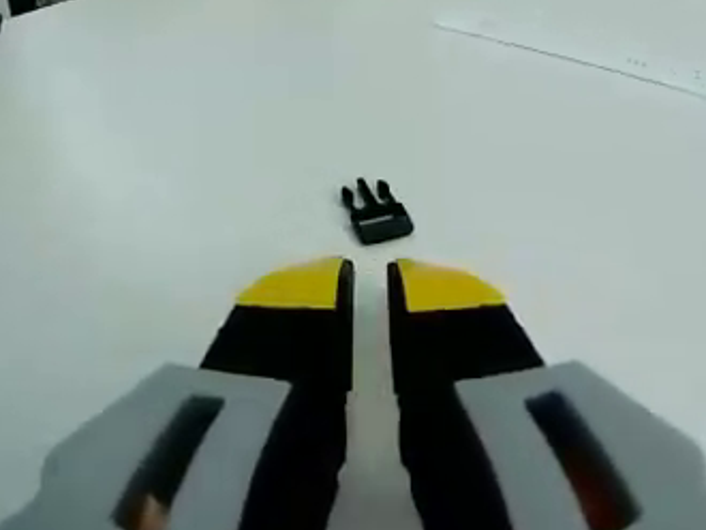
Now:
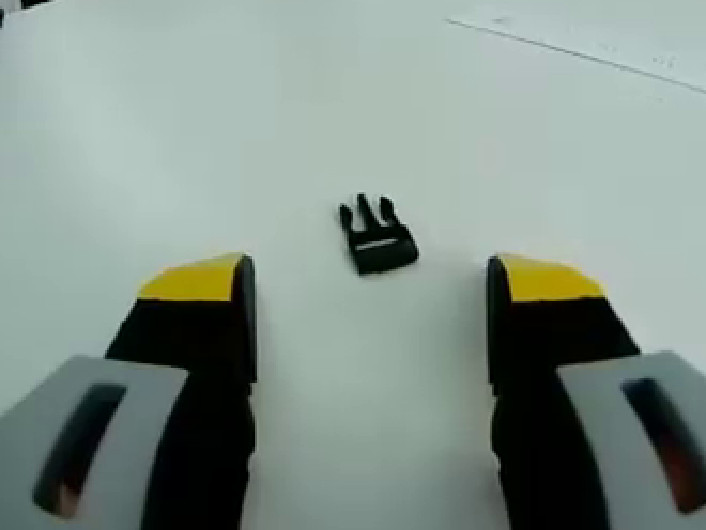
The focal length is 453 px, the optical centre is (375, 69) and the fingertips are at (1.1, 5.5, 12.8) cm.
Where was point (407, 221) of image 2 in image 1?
[401, 200]
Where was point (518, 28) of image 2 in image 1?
[502, 32]
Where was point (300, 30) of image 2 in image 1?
[298, 36]
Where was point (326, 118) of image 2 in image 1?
[325, 114]
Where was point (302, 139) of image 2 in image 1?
[304, 133]
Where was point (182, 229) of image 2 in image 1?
[190, 222]
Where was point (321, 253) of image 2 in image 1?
[326, 229]
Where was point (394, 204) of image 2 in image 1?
[389, 185]
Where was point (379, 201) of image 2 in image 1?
[377, 184]
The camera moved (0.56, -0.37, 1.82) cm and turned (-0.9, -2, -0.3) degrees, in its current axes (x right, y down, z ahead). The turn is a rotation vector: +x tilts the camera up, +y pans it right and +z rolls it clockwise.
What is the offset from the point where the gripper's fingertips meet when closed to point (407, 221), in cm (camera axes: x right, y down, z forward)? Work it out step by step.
Same point in image 1: (401, 200)
Lens distortion: too large to triangulate
Depth by eye ≈ 14.7 cm
Right of the camera ≈ 1.1 cm
Down from the camera ≈ 5.2 cm
From the fingertips = (right, down, depth) - fingertips = (1.1, 5.2, 14.7) - (1.1, 5.5, 12.8) = (0.0, -0.3, 1.9) cm
Would closing now pinch that exact spot? no
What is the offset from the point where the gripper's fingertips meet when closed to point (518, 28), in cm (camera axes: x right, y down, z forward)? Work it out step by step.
Same point in image 1: (502, 32)
Lens distortion: small
Corrected for the turn = (502, 32) rotated by (0.9, 2, 0.3) degrees = (520, 25)
Parallax in y = 25 - 28 = -3 px, too small to triangulate
Depth by eye ≈ 32.3 cm
Right of the camera ≈ 10.6 cm
Down from the camera ≈ -3.0 cm
From the fingertips = (right, down, depth) - fingertips = (10.6, -3.0, 32.3) - (1.1, 5.5, 12.8) = (9.5, -8.5, 19.5) cm
Would closing now pinch that exact spot? no
